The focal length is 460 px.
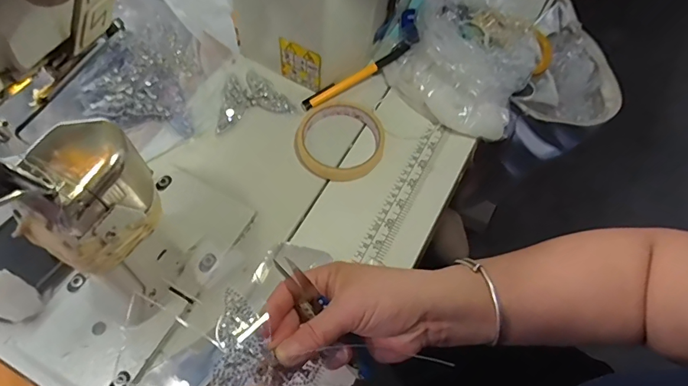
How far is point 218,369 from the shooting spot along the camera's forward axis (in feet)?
0.929

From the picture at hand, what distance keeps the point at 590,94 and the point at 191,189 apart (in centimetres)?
49.3

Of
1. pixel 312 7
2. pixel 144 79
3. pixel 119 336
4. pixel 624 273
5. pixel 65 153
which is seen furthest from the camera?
pixel 144 79

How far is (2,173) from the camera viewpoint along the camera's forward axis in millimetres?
219

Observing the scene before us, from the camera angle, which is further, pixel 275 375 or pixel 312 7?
pixel 312 7

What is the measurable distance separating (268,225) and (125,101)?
0.632 feet

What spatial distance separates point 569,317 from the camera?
0.332m

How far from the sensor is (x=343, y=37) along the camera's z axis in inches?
18.31

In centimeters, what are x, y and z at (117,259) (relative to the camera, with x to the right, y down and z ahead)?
(-14.9, 4.4, 30.2)

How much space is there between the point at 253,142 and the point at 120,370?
0.247 m

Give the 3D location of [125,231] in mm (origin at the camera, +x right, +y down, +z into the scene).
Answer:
(-139, 24, 294)

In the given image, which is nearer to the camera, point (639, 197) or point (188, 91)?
point (188, 91)

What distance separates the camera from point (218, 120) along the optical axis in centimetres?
48.3

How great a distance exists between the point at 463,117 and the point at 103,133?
340 mm

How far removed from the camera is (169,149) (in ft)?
1.508

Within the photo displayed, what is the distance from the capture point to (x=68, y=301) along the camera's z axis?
1.274 feet

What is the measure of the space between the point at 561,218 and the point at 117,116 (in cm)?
165.8

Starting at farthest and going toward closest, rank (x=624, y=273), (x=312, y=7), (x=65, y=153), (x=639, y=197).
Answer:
(x=639, y=197) → (x=312, y=7) → (x=624, y=273) → (x=65, y=153)

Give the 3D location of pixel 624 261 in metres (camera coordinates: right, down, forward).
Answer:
(0.208, 0.051, 0.342)

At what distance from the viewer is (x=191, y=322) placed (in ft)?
1.287

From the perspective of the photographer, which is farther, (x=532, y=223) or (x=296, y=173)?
(x=532, y=223)

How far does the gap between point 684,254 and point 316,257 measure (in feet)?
0.936

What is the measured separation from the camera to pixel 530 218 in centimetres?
175.1
